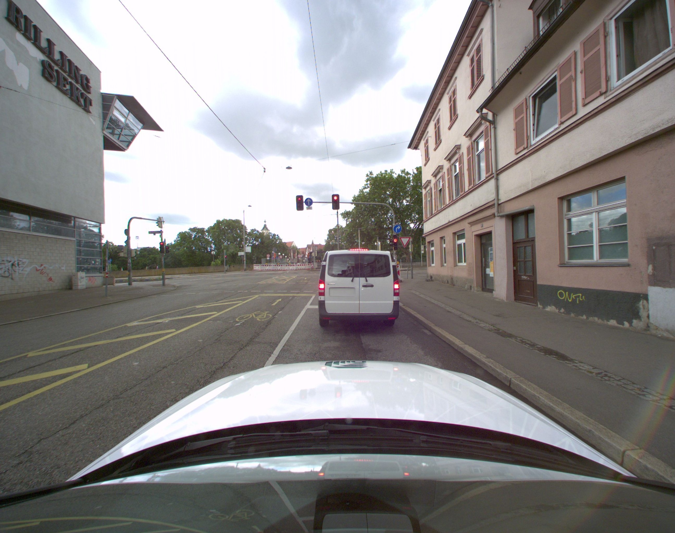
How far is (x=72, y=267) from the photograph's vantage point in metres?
16.6

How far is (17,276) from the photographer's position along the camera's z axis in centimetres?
1318

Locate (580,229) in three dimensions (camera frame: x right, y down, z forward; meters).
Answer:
(6.02, -0.88, 6.39)

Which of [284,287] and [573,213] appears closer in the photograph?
[573,213]

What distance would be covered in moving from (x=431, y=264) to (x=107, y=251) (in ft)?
65.3

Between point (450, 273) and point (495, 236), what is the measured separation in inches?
198

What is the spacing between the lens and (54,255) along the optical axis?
15346 mm

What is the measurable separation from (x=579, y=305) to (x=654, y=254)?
1933 millimetres

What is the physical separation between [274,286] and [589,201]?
1443 centimetres

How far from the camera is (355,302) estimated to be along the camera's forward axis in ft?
18.1

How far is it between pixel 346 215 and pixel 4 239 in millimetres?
38598

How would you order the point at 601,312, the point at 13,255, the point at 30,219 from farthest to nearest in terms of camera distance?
the point at 30,219 → the point at 13,255 → the point at 601,312

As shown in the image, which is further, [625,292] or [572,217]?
[572,217]

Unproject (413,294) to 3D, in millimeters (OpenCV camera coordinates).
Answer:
(3099, 1293, 10992)

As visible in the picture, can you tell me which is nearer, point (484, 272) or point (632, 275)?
point (632, 275)

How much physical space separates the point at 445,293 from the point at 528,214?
14.6 ft

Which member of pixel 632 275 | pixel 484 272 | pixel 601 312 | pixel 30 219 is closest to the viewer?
pixel 632 275

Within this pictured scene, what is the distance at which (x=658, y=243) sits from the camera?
469 cm

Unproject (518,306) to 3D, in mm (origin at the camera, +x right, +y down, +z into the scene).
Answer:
(5481, 1283, 7865)

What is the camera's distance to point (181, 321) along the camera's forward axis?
6.88 m

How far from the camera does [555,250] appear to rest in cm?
696

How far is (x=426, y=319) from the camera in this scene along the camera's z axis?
21.1 feet

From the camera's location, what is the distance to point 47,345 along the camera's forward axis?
5000 mm
